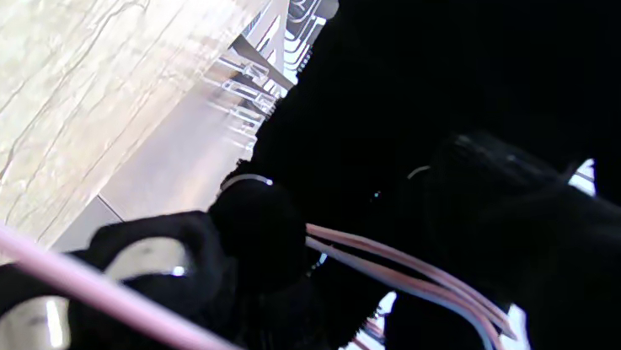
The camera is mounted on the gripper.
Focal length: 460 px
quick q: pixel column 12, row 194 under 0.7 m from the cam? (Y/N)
Y
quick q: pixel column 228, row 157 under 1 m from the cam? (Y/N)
Y
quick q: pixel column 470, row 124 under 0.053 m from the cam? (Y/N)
N
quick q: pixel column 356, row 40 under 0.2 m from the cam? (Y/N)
Y
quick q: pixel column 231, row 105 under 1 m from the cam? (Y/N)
Y
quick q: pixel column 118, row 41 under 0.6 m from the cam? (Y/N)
Y
